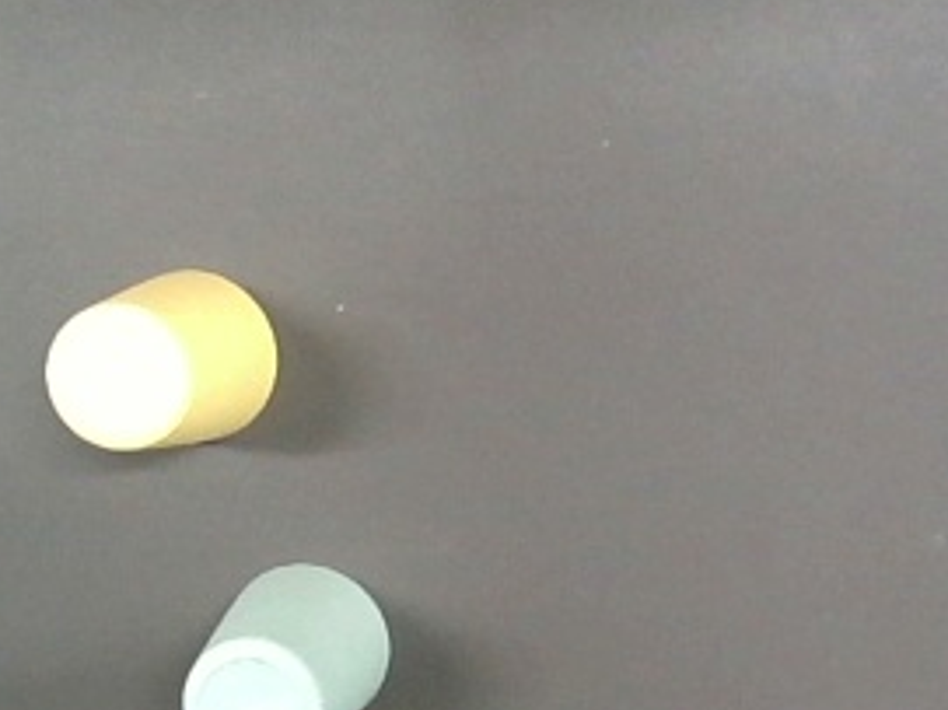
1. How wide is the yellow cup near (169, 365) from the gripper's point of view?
6.5 cm
